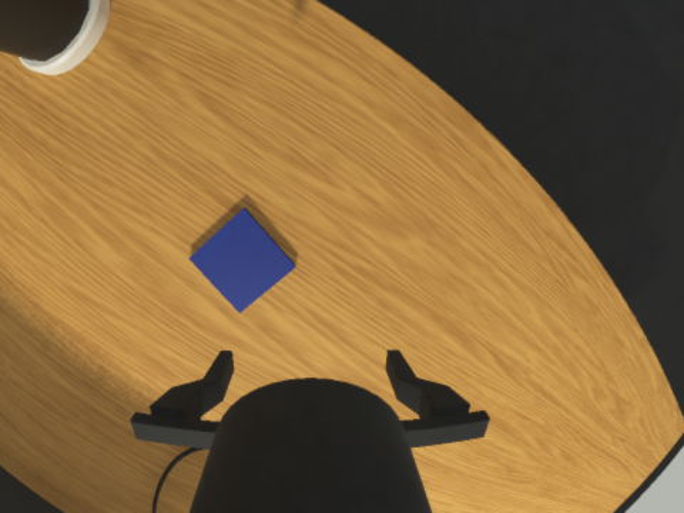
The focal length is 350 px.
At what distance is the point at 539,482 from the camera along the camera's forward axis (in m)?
0.366

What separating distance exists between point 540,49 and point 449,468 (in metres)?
1.322

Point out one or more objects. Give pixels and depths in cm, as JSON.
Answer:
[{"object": "tile", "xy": [242, 261], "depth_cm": 23.8}]

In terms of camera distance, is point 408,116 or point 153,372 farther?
point 153,372

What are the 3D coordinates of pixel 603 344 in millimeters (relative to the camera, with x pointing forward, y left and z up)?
(312, -300, -97)

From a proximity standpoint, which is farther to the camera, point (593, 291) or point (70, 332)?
point (593, 291)

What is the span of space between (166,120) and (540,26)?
1.367m

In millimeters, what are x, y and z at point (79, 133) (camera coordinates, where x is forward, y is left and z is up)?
(202, 200, 96)

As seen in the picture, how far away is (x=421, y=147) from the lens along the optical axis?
23.8 cm

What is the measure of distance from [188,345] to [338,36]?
261 millimetres

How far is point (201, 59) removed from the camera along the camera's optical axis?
0.668 ft

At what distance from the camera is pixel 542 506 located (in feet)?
1.282

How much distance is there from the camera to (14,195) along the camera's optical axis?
0.203 metres

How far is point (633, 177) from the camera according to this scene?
114.4 centimetres

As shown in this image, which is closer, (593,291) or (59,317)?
(59,317)

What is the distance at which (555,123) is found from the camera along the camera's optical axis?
1.047m

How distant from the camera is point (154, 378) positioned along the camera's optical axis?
0.259m

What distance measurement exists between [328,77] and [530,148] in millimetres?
1104
